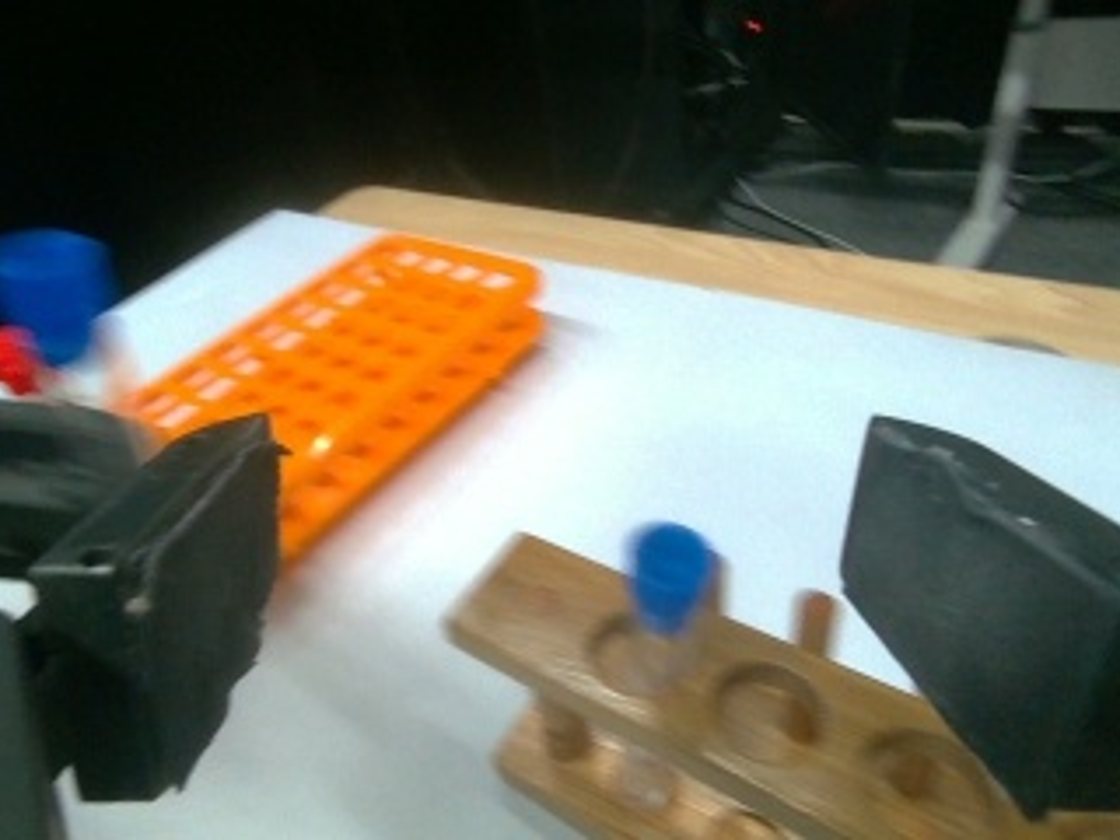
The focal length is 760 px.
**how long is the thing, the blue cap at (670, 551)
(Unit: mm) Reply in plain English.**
The longest measurement of the blue cap at (670, 551) is around 21 millimeters.

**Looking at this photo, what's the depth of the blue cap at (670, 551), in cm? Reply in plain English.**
Along the camera's viewing axis, the blue cap at (670, 551) is 14.7 centimeters out.

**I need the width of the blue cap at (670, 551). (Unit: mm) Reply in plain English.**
The blue cap at (670, 551) has a width of 14 millimeters.

